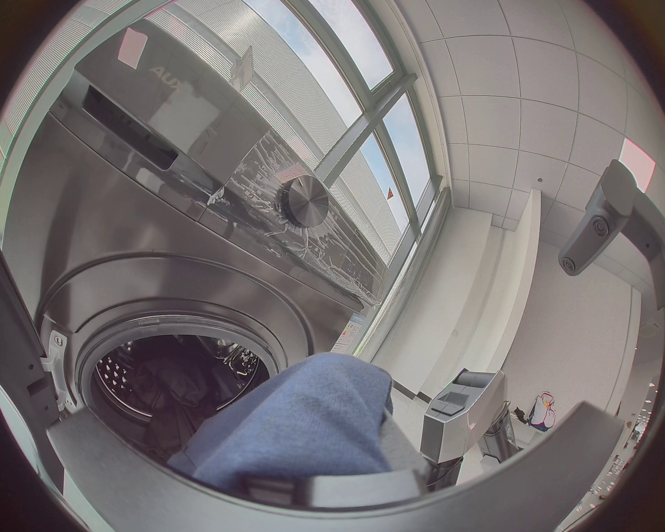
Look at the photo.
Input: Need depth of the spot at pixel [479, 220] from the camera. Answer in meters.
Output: about 2.176 m
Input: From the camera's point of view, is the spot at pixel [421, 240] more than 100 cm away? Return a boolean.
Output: true
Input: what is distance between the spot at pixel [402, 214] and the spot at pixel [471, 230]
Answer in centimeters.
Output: about 124.7 cm
